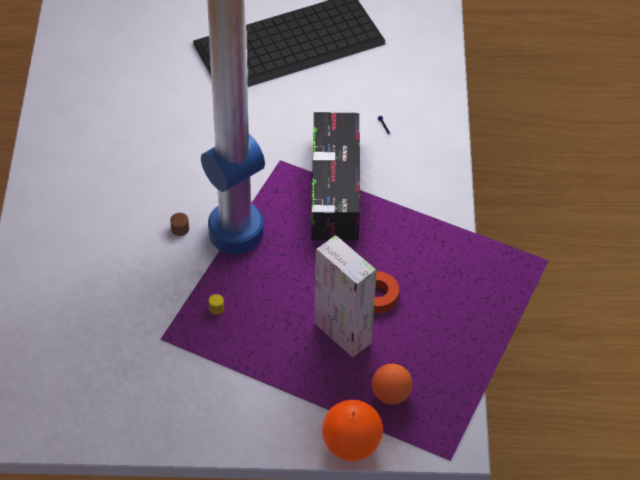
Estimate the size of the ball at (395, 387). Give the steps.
Physical size ≈ 5.7 cm
Edges: (378, 370), (406, 398)
Size in the image = √((406 - 378)² + (398 - 370)²) = 40 px
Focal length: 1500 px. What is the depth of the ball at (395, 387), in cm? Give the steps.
Depth = focal length · physical size / size in the image = 1500 · 5.7 / 40 = 213.8 cm
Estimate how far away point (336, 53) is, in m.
2.54
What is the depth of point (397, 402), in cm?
209.5
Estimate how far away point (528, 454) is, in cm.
287.1
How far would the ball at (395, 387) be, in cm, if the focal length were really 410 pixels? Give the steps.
Depth = focal length · physical size / size in the image = 410 · 5.7 / 40 = 58.4 cm
